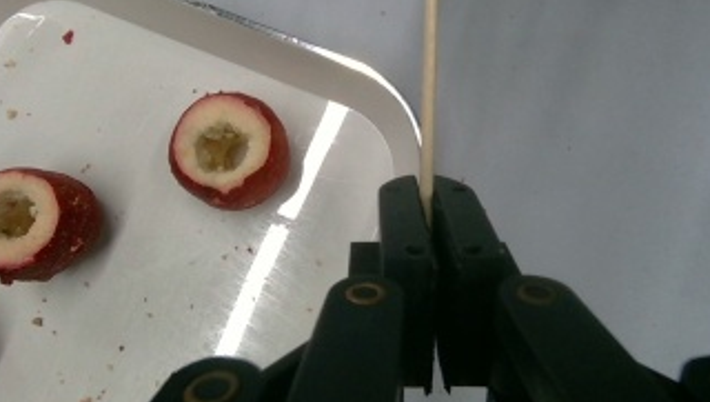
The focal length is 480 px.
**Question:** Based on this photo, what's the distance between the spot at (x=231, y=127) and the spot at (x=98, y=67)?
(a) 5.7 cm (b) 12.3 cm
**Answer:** a

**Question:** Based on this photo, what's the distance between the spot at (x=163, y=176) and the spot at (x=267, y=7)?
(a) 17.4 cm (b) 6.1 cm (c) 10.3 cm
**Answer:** b

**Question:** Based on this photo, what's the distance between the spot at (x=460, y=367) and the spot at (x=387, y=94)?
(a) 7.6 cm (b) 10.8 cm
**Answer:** a

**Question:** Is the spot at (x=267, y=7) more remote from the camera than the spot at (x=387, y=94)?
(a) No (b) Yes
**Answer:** b

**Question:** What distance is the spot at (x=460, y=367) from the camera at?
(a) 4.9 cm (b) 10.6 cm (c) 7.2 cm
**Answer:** c

